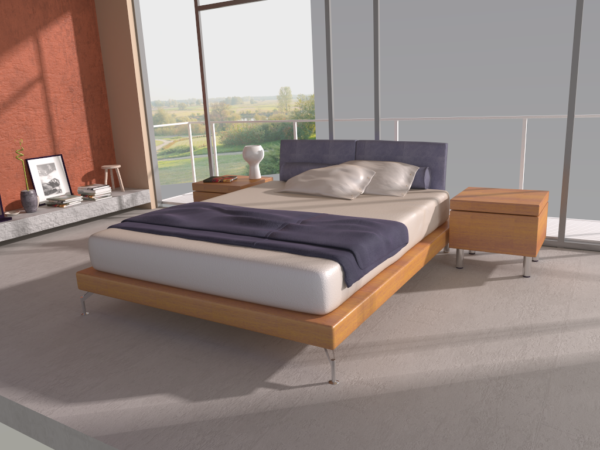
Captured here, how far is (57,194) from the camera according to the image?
627 cm

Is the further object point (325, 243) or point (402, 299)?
point (402, 299)

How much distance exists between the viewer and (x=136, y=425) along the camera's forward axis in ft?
7.64

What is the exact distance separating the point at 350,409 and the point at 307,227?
3.86ft

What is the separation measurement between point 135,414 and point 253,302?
798 millimetres

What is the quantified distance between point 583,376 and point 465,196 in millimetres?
1791

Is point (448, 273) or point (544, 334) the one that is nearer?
point (544, 334)

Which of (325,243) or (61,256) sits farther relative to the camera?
(61,256)

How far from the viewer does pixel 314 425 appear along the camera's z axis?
7.43 ft

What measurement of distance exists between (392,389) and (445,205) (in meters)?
2.08

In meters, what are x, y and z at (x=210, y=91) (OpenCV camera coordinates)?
(-4.00, -6.00, 23.27)

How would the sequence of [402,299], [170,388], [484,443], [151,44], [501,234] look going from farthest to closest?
[151,44] → [501,234] → [402,299] → [170,388] → [484,443]

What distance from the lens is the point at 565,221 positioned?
4.43 m

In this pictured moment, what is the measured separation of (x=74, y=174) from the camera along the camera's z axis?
6.55 metres

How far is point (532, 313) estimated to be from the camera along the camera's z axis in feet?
10.7

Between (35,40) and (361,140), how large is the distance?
4024mm

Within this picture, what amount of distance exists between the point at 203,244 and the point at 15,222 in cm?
330

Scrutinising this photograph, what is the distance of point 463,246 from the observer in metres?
4.00

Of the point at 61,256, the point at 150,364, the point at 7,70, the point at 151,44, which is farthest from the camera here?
the point at 151,44

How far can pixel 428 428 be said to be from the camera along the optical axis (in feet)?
7.26

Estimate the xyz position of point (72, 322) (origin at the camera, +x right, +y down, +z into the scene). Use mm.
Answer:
(-1510, 649, 3455)

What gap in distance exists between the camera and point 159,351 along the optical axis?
2996 millimetres

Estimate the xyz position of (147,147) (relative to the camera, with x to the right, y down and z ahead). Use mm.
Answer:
(-1984, -1006, 6781)
